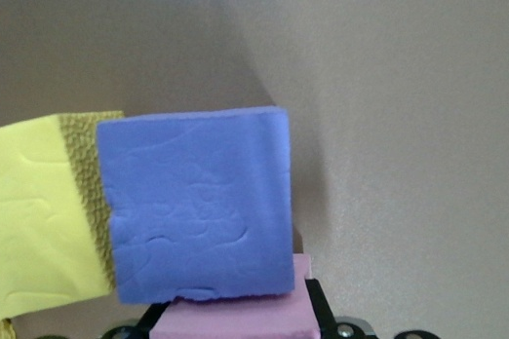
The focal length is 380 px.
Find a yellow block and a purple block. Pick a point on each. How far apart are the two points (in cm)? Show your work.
Yellow block: at (21, 223), depth ≈ 11.7 cm
Purple block: at (199, 213), depth ≈ 11.9 cm
Offset across the image ≈ 5.5 cm
Depth offset = 11.9 - 11.7 = 0.2 cm
Distance = sqrt(offset across the image^2 + depth offset^2) = sqrt(5.5^2 + 0.2^2) = 5.5 cm
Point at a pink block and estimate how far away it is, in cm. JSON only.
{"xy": [232, 335], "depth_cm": 11.2}
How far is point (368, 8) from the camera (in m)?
0.17
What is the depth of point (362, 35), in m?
0.17
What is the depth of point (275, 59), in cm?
17.2
